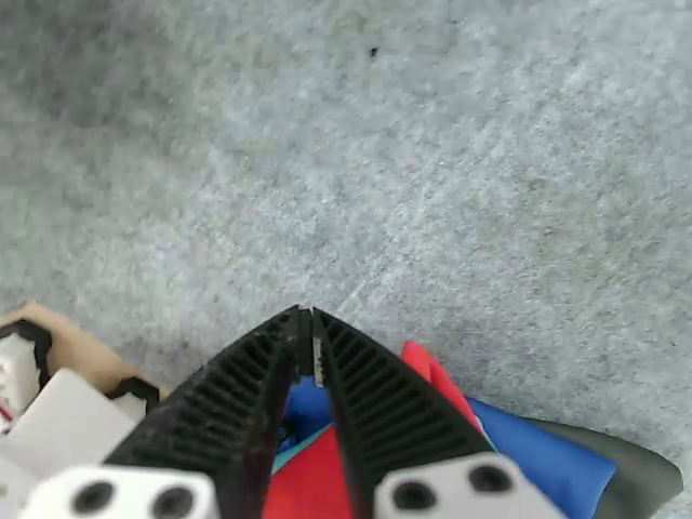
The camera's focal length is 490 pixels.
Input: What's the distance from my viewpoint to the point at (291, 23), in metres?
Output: 0.170 m from the camera.
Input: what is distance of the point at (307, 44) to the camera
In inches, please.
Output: Close to 6.8 in.
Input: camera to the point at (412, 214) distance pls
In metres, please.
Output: The depth is 0.199 m.
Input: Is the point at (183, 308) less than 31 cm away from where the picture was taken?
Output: Yes.
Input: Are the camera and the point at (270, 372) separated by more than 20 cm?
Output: No.
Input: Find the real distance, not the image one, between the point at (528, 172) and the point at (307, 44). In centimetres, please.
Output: Straight line: 9.6 cm.
